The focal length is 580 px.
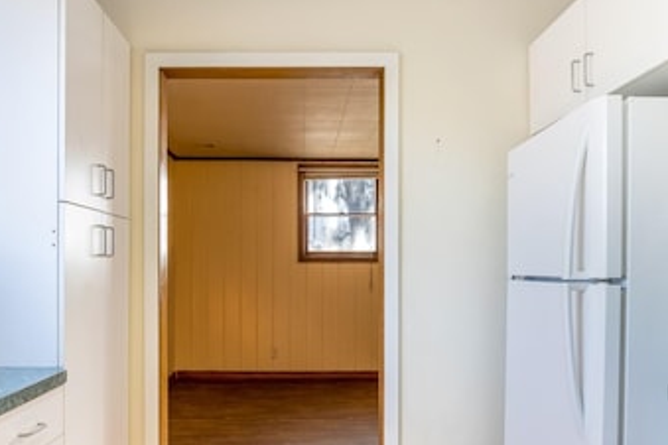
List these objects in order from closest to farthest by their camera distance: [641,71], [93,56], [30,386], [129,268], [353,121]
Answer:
[30,386] < [641,71] < [93,56] < [129,268] < [353,121]

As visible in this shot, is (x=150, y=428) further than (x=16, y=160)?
Yes

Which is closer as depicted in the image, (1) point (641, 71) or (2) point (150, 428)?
(1) point (641, 71)

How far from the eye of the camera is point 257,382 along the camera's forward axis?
594cm

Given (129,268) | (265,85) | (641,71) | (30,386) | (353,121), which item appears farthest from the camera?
(353,121)

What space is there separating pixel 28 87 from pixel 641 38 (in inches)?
68.8

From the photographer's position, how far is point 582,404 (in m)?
1.61

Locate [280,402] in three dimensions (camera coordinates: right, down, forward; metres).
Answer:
(-0.49, 1.64, 5.09)

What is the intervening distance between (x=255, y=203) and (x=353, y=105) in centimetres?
235

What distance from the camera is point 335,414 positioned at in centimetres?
473

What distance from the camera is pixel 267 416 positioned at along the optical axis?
4.62 meters

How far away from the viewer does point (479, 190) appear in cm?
248

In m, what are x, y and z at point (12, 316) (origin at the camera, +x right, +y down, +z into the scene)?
(-0.96, 0.28, 1.67)

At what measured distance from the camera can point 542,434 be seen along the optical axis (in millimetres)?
1864

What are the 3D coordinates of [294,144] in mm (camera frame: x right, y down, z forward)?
(-389, -707, 5601)

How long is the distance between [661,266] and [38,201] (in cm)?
174

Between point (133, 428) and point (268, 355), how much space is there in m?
3.86

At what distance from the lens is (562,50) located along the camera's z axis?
7.16 feet

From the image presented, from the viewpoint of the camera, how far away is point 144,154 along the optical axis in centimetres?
243

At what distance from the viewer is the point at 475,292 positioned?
2439 millimetres

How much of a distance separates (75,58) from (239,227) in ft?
14.5

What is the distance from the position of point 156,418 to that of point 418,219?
137 cm

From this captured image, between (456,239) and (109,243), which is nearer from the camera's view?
(109,243)
